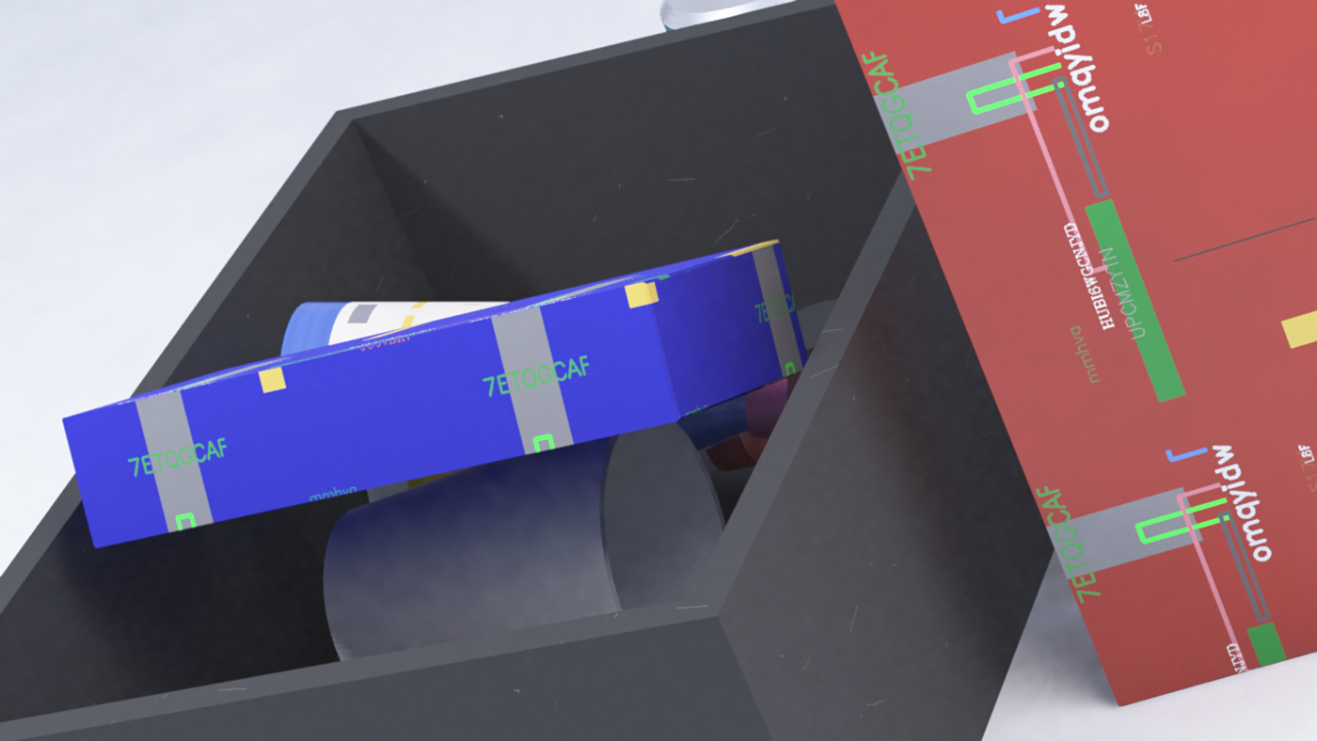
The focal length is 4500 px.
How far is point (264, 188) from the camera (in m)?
1.841
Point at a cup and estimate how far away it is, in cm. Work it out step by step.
Position in the image: (524, 543)
Endpoints: (324, 586), (719, 502)
Size in the image = √((719 - 324)² + (586 - 502)²) = 404 px
Physical size ≈ 12.2 cm
Distance = focal length · physical size / size in the image = 4500 · 12.2 / 404 = 135.9 cm
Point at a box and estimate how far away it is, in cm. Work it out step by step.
Position in the image: (439, 395)
Endpoints: (78, 482), (796, 314)
Size in the image = √((796 - 78)² + (482 - 314)²) = 737 px
Physical size ≈ 21.1 cm
Distance = focal length · physical size / size in the image = 4500 · 21.1 / 737 = 128.8 cm
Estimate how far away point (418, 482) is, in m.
1.434
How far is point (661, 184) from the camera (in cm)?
149.4
